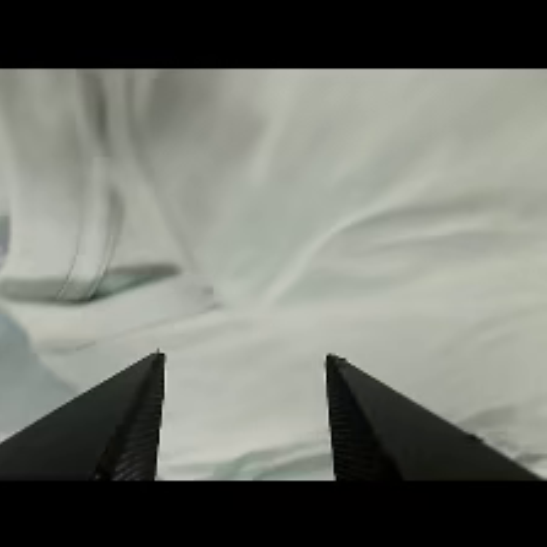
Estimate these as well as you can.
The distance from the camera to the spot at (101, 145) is 0.17 m.
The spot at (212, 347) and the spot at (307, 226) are 0.08 m apart.
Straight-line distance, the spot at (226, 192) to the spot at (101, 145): 0.04 m.
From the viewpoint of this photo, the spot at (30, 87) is 0.15 m away.
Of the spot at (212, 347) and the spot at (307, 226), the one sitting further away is the spot at (212, 347).
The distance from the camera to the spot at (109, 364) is 0.25 m.
